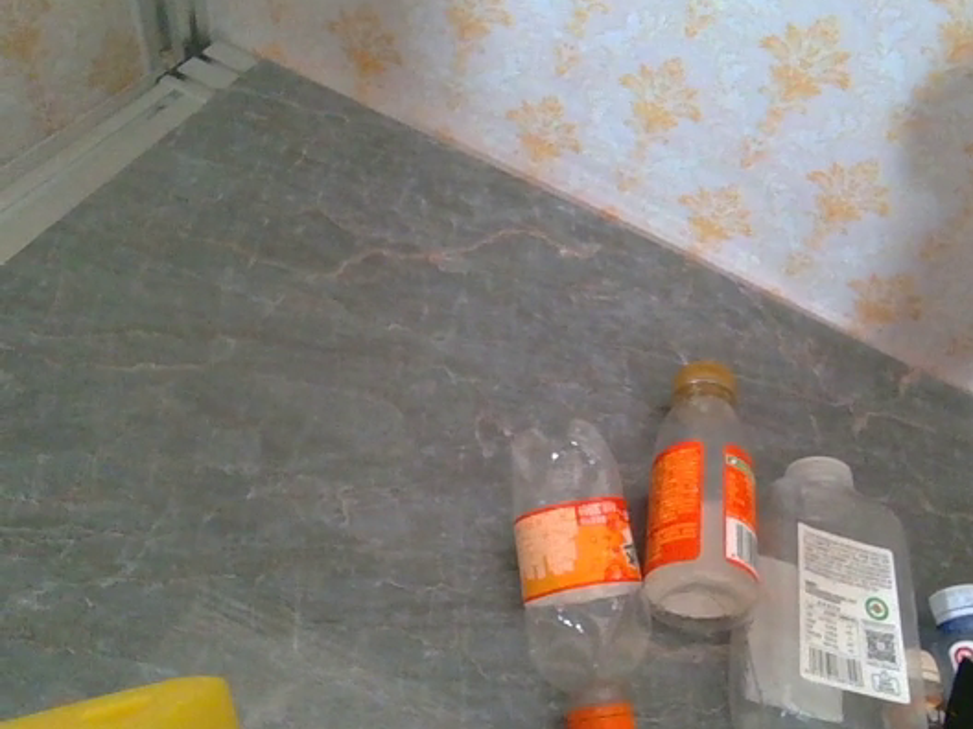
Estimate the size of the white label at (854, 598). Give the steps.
Real size: about 8.1 cm
Edges: (854, 540), (854, 691)
Size in pixels = 691 - 540 = 151 px
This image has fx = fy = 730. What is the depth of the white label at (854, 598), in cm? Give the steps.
Depth = focal length * real size / size in pixels = 730 * 8.1 / 151 = 39.2 cm
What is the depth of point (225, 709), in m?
0.10
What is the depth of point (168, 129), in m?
0.47
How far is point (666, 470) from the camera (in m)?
0.39
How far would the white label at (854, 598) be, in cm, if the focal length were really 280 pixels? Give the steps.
Depth = focal length * real size / size in pixels = 280 * 8.1 / 151 = 15.0 cm
